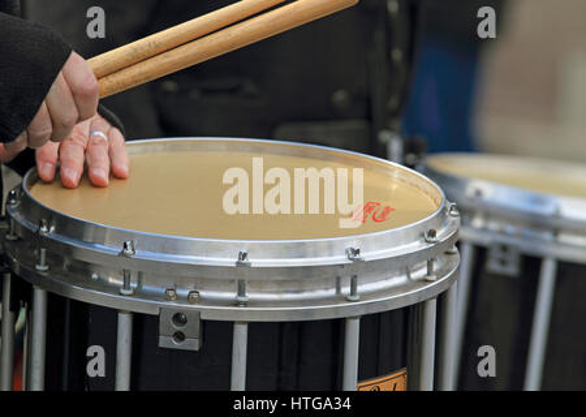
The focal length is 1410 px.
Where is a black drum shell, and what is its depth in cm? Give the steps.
Pixel: (212, 362)
Edge pixels: (48, 349), (408, 355)
Apparent span = sqrt((408 - 48)^2 + (355 - 349)^2) = 360 px
Actual span ≈ 29.4 cm
Distance = focal length * actual span / apparent span = 1410 * 29.4 / 360 = 115.2 cm
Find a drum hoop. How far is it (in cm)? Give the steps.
Pixel: (233, 248)
Edge pixels: (7, 209), (456, 228)
Apparent span = sqrt((456 - 7)^2 + (228 - 209)^2) = 449 px
Actual span ≈ 37.4 cm
Distance = focal length * actual span / apparent span = 1410 * 37.4 / 449 = 117.4 cm
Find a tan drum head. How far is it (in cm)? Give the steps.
Pixel: (202, 194)
Edge pixels: (30, 190), (440, 198)
Apparent span = sqrt((440 - 30)^2 + (198 - 190)^2) = 410 px
Actual span ≈ 37.3 cm
Distance = focal length * actual span / apparent span = 1410 * 37.3 / 410 = 128.3 cm
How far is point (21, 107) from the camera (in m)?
1.15
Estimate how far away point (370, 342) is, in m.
1.17
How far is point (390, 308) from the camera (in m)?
1.17
